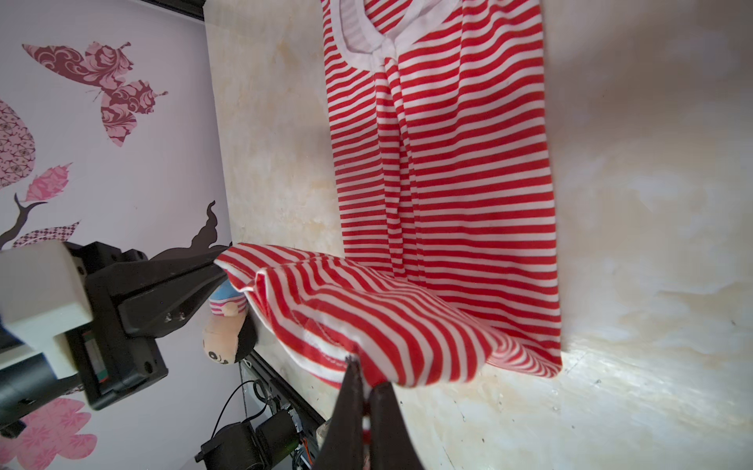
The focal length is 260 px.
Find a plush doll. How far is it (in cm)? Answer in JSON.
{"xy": [228, 331], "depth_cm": 52.8}
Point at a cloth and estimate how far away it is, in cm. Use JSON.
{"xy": [435, 67], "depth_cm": 20.8}
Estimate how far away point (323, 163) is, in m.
0.33
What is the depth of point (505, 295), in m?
0.19
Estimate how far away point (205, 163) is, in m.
0.62
